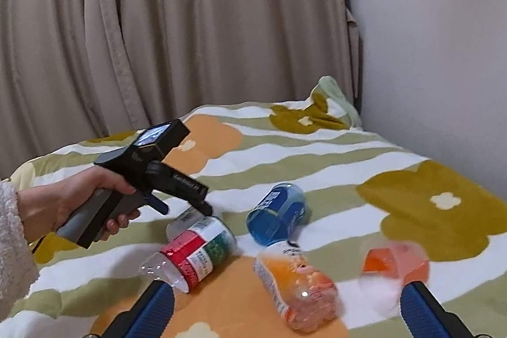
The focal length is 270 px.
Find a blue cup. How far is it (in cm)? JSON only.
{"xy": [272, 223], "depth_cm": 34.4}
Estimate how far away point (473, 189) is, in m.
0.376
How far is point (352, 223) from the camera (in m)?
0.371
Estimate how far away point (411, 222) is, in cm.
35.1
